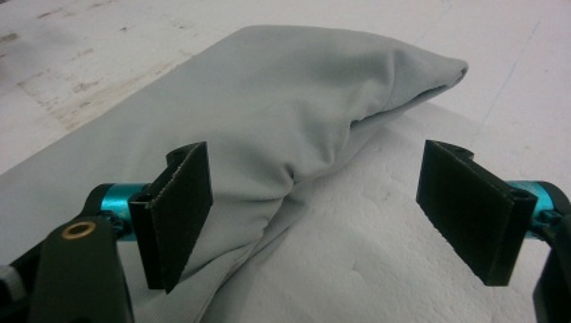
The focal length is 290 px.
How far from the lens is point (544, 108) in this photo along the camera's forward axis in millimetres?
177

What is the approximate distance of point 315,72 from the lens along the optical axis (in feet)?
0.494

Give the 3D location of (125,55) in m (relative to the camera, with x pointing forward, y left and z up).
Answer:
(0.285, 0.156, 0.103)

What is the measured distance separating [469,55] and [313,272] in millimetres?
205

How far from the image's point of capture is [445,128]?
0.175m

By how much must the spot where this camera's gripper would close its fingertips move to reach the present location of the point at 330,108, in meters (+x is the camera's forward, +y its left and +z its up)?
(0.003, -0.009, 0.027)

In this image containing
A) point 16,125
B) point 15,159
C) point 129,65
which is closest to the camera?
point 15,159

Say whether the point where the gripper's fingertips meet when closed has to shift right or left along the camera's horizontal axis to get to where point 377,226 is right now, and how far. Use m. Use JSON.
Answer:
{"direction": "right", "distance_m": 0.035}

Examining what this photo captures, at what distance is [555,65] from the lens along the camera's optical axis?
20.4 cm

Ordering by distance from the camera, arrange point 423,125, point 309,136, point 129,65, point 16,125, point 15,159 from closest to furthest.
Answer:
point 309,136 < point 423,125 < point 15,159 < point 16,125 < point 129,65

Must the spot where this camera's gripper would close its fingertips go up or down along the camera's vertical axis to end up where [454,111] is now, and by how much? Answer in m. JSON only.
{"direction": "up", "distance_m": 0.038}

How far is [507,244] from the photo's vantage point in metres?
0.069

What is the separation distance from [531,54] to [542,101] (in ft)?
0.187

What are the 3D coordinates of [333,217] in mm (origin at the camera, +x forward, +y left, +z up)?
(146, -24, -28)

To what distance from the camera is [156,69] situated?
0.259 m

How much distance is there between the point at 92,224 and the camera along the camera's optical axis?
0.061 metres

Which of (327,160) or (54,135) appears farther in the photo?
(54,135)

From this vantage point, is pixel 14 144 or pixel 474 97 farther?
pixel 14 144

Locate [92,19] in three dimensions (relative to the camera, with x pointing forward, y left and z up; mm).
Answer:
(371, 246, 181)

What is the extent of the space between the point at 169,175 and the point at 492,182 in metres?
0.082

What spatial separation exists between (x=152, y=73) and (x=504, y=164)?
26.5 centimetres

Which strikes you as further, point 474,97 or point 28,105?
point 28,105

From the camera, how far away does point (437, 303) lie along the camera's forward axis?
0.371 ft

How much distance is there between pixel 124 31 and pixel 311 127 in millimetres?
319

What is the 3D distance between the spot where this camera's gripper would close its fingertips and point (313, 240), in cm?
4.1

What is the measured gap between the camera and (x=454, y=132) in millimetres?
173

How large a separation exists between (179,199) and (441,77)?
0.389 ft
